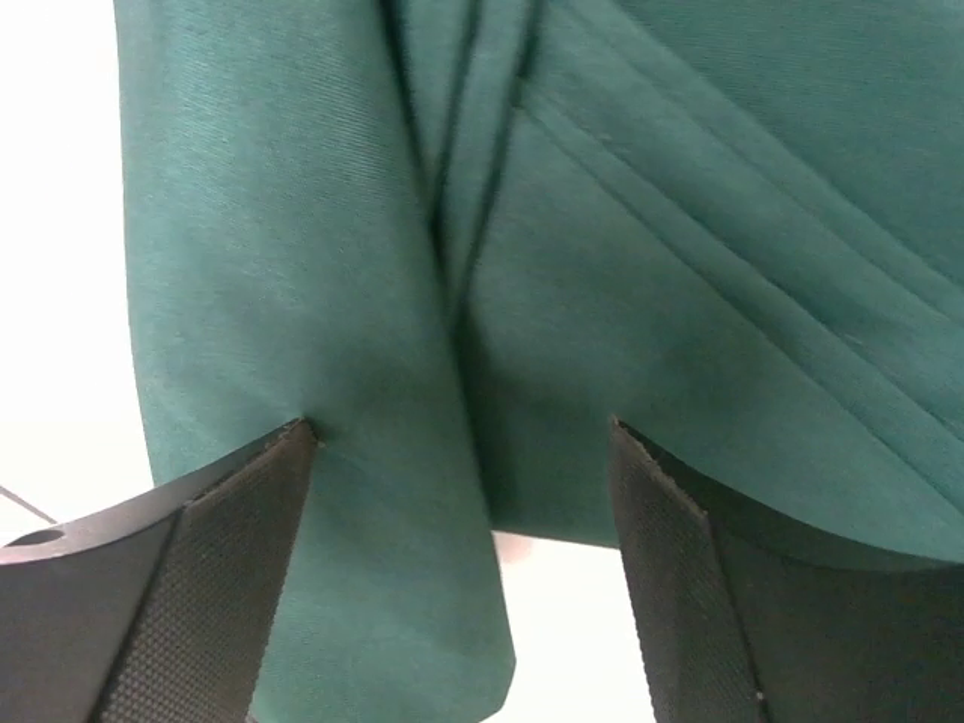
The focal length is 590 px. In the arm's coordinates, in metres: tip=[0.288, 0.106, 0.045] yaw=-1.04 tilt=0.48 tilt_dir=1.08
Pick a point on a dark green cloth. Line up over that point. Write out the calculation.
Dark green cloth: at (457, 232)
Where the gripper would land: (471, 412)
Gap right in the image ≈ -0.006 m
Gap up in the image ≈ 0.047 m
Image right, in the arm's axes = (cos(yaw), sin(yaw)) = (cos(-1.04), sin(-1.04)) = (0.506, -0.862)
Image up, in the arm's axes = (-sin(yaw), cos(yaw)) = (0.862, 0.506)
Move = gap right * image right + gap up * image up = -0.006 * (0.506, -0.862) + 0.047 * (0.862, 0.506) = (0.037, 0.029) m
New position = tip + move = (0.288, 0.106) + (0.037, 0.029) = (0.325, 0.135) m
Length of the move = sqrt(0.037^2 + 0.029^2) = 0.047 m
Lined up to begin with (within 0.02 m)? 0.047 >= 0.02, so no
